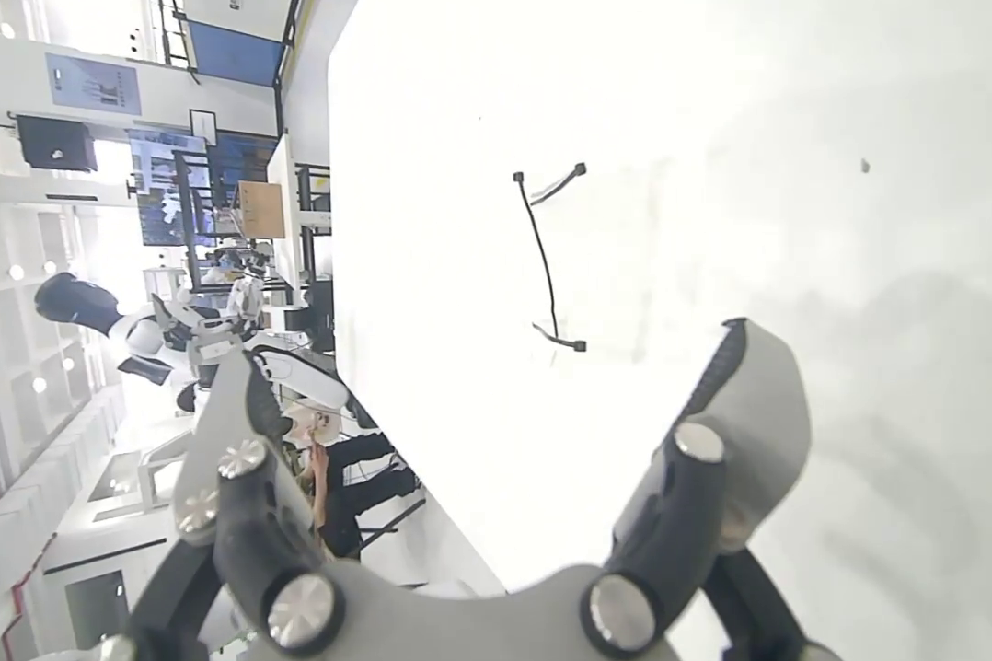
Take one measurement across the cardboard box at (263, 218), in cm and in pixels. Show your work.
Real size ≈ 22.4 cm
Endpoints: (261, 182), (265, 238)
Size in pixels = √((265 − 261)² + (238 − 182)²) = 56 px
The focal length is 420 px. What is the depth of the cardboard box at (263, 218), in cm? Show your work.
Depth = focal length × real size / size in pixels = 420 × 22.4 / 56 = 168.0 cm
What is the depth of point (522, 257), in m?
0.280
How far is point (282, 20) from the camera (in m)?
3.479
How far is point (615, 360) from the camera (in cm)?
21.7
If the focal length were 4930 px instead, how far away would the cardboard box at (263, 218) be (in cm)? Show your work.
Depth = focal length × real size / size in pixels = 4930 × 22.4 / 56 = 1972.0 cm
